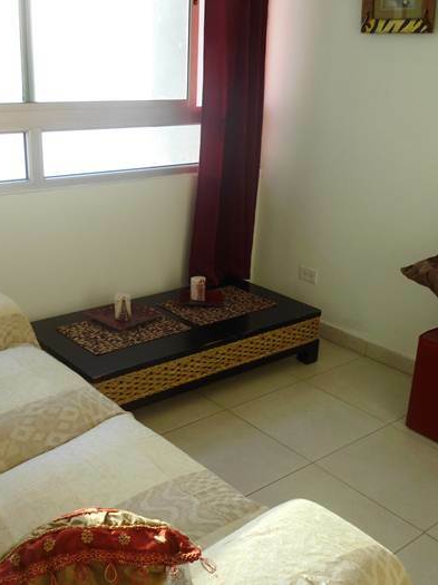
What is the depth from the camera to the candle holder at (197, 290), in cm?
299.6
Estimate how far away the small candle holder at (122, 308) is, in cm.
273.5
